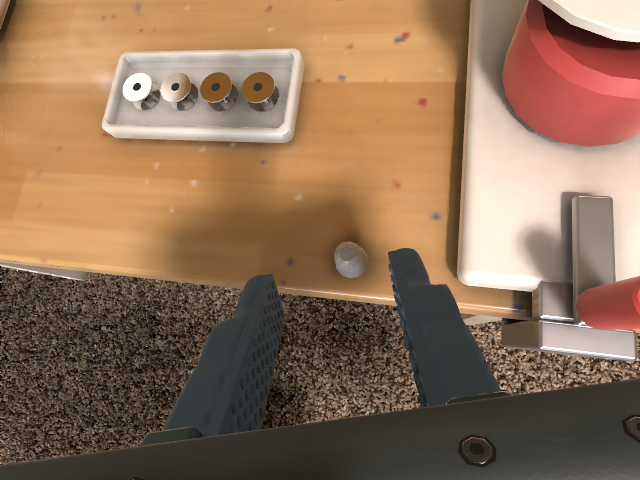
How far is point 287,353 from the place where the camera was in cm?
98.5

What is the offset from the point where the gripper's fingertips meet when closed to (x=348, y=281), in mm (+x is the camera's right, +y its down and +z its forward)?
(10, 6, 72)

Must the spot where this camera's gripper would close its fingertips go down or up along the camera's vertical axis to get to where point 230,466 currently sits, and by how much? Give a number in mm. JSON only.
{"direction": "down", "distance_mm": 17}

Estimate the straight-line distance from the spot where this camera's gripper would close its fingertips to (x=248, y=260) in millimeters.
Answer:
98

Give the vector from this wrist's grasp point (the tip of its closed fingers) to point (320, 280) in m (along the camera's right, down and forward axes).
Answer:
(-0.005, 0.006, 0.075)

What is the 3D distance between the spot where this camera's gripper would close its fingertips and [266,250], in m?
0.09

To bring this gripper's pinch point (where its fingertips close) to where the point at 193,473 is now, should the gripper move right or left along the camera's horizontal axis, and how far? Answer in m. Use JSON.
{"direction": "left", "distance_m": 0.024}

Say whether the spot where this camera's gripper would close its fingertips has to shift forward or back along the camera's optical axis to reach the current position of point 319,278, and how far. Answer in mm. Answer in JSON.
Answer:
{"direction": "forward", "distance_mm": 75}

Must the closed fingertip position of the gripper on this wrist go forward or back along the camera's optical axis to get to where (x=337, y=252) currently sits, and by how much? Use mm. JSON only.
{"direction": "forward", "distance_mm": 56}

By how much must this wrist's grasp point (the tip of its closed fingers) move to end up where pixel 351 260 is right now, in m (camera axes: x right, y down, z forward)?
(0.011, -0.007, 0.052)

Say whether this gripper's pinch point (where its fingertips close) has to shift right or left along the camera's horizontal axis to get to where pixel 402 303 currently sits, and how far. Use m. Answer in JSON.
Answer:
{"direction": "right", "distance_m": 0.018}

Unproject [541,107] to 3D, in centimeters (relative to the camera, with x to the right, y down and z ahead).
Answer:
(10.2, -6.1, 18.4)

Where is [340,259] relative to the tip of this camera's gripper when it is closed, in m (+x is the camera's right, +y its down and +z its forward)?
(0.005, -0.007, 0.054)

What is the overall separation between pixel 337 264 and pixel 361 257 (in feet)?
0.04

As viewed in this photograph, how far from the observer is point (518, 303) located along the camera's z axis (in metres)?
0.20

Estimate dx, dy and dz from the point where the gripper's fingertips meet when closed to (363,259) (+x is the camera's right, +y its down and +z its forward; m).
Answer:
(0.017, -0.007, 0.059)

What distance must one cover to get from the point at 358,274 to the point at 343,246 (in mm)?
22

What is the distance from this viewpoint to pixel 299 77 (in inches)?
9.86

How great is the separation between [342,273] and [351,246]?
0.071 feet

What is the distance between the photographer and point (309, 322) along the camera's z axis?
99.3 cm
